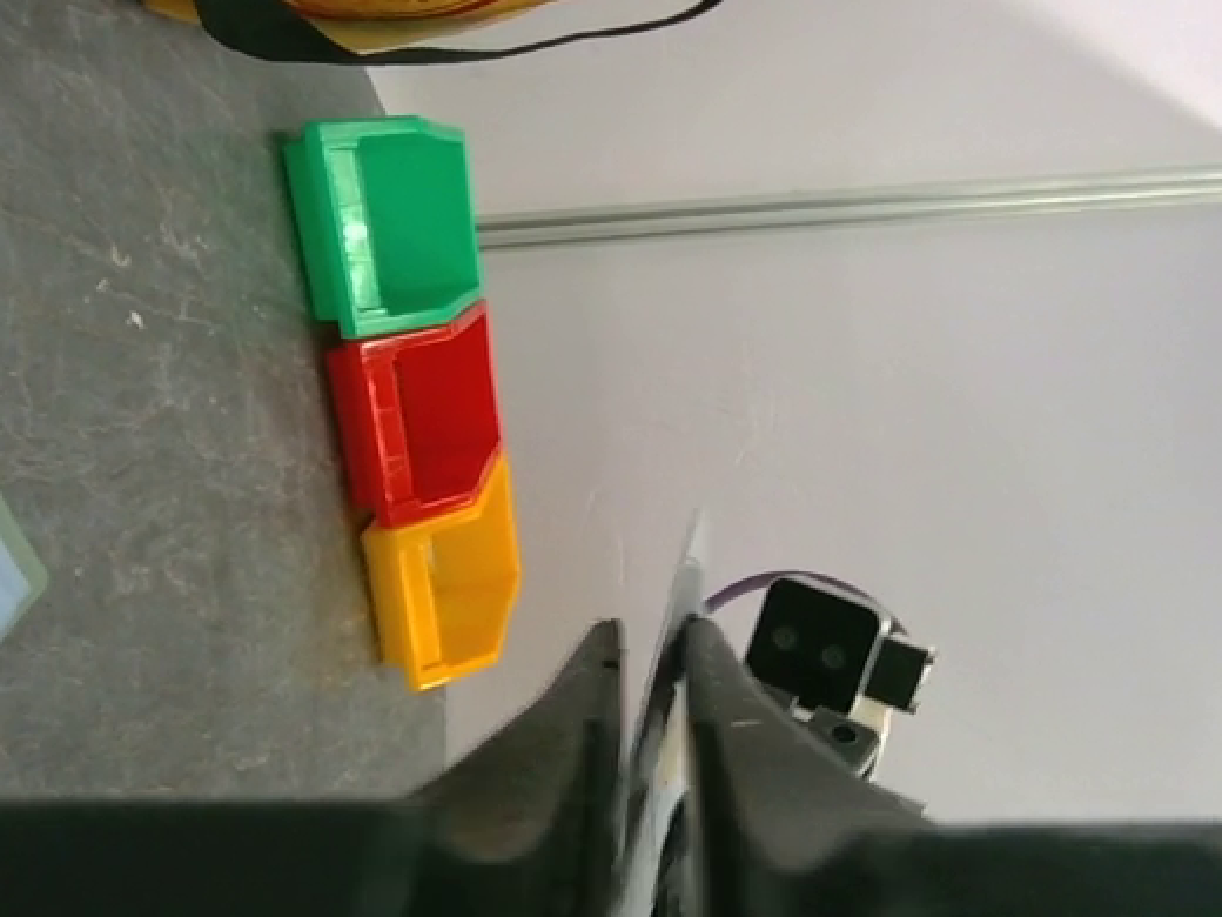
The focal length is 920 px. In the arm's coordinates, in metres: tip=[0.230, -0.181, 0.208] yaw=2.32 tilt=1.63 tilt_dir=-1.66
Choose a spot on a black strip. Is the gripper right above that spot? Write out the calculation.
Black strip: at (243, 15)
Spot straight below the gripper: left of the image
Offset right in the image ≈ -0.211 m, after correcting for the viewing angle (in raw pixels, the point is right of the landing spot)
Offset up in the image ≈ 0.247 m
Image right, in the arm's axes = (cos(yaw), sin(yaw)) = (cos(2.32), sin(2.32)) = (-0.681, 0.732)
Image up, in the arm's axes = (-sin(yaw), cos(yaw)) = (-0.732, -0.681)
Move = offset right · image right + offset up · image up = -0.211 · (-0.681, 0.732) + 0.247 · (-0.732, -0.681) = (-0.037, -0.323) m
New position = tip + move = (0.230, -0.181) + (-0.037, -0.323) = (0.193, -0.504) m
Length of the move = √((-0.037)² + (-0.323)²) = 0.325 m
Lined up (within 0.02 m)? 0.325 ≥ 0.02, so no
